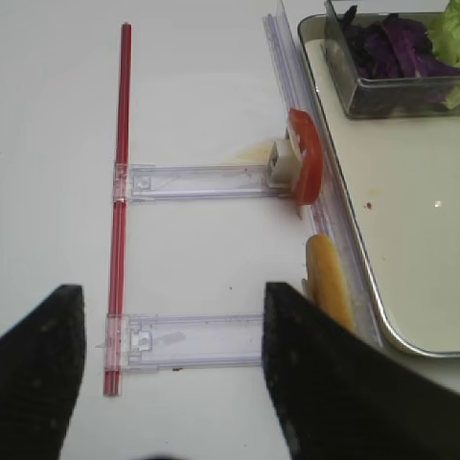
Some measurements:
- The tomato slice: nearer than 10 cm to the end effector's fingertips? Write 1 for yes and 0 for no.
- 0
